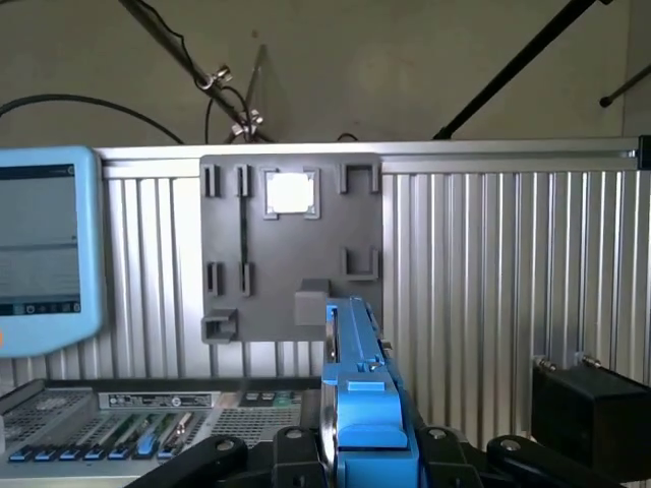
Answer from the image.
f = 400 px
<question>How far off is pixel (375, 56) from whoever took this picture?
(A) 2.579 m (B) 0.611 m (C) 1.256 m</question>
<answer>(C) 1.256 m</answer>
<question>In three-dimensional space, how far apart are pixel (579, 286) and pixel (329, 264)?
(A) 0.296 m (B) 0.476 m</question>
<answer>(A) 0.296 m</answer>
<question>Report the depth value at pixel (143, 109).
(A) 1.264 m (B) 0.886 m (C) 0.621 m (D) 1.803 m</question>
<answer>(A) 1.264 m</answer>
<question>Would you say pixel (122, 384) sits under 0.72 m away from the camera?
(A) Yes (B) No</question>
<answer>(A) Yes</answer>
